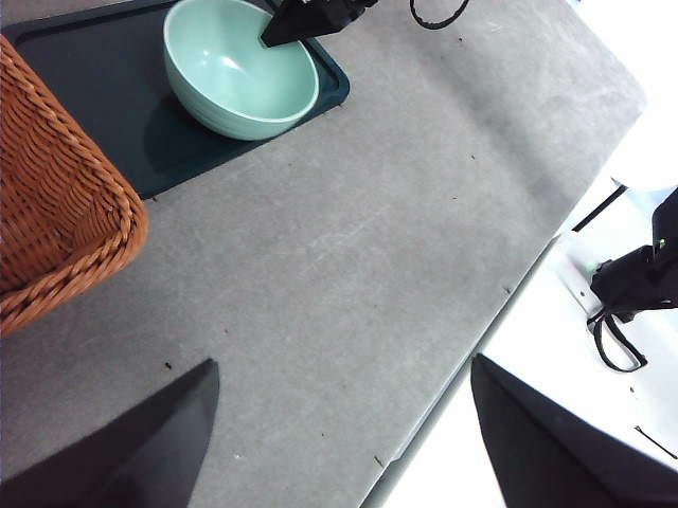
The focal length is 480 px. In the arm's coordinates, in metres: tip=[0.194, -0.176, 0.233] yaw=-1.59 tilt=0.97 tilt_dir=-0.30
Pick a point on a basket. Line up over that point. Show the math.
Basket: at (74, 221)
Where the gripper would land: (215, 479)
Offset right in the image ≈ -0.111 m
Offset up in the image ≈ 0.134 m
Image right, in the arm's axes = (cos(yaw), sin(yaw)) = (cos(-1.59), sin(-1.59)) = (-0.019, -1.000)
Image up, in the arm's axes = (-sin(yaw), cos(yaw)) = (1.000, -0.019)
Move = offset right × image right + offset up × image up = -0.111 × (-0.019, -1.000) + 0.134 × (1.000, -0.019) = (0.136, 0.108) m
Goal = tip + move = (0.194, -0.176) + (0.136, 0.108) = (0.330, -0.068) m
Length of the move = √(0.136² + 0.108²) = 0.174 m
Lined up to begin with (within 0.02 m)? 0.174 ≥ 0.02, so no
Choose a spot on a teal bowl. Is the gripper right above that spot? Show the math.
Teal bowl: at (248, 90)
Where the gripper would land: (215, 479)
Offset right in the image ≈ -0.020 m (as if seen from straight overhead; perspective puts the point's pixel right of the landing spot)
Offset up in the image ≈ 0.307 m
Image right, in the arm's axes = (cos(yaw), sin(yaw)) = (cos(-1.59), sin(-1.59)) = (-0.019, -1.000)
Image up, in the arm's axes = (-sin(yaw), cos(yaw)) = (1.000, -0.019)
Move = offset right × image right + offset up × image up = -0.020 × (-0.019, -1.000) + 0.307 × (1.000, -0.019) = (0.307, 0.014) m
Goal = tip + move = (0.194, -0.176) + (0.307, 0.014) = (0.501, -0.162) m
Length of the move = √(0.307² + 0.014²) = 0.307 m
Lined up (within 0.02 m)? 0.307 ≥ 0.02, so no
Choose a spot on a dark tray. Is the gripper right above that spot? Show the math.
Dark tray: at (97, 57)
Where the gripper would land: (215, 479)
Offset right in the image ≈ -0.137 m
Offset up in the image ≈ 0.290 m
Image right, in the arm's axes = (cos(yaw), sin(yaw)) = (cos(-1.59), sin(-1.59)) = (-0.019, -1.000)
Image up, in the arm's axes = (-sin(yaw), cos(yaw)) = (1.000, -0.019)
Move = offset right × image right + offset up × image up = -0.137 × (-0.019, -1.000) + 0.290 × (1.000, -0.019) = (0.293, 0.131) m
Goal = tip + move = (0.194, -0.176) + (0.293, 0.131) = (0.487, -0.045) m
Length of the move = √(0.293² + 0.131²) = 0.321 m
Lined up (within 0.02 m)? 0.321 ≥ 0.02, so no
